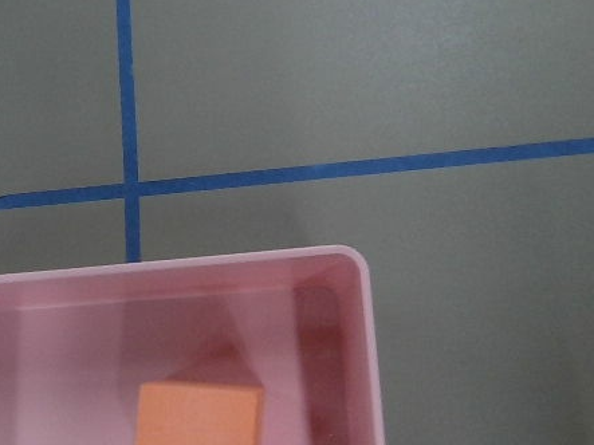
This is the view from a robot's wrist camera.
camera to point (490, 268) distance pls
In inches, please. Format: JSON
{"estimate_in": 15.7}
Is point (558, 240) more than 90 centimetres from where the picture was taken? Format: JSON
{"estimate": false}
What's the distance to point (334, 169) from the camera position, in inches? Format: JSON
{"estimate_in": 16.2}
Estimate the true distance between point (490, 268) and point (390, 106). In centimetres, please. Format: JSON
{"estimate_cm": 12.3}
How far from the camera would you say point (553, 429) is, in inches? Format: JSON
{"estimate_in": 15.0}
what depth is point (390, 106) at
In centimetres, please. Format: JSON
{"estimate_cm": 41.7}
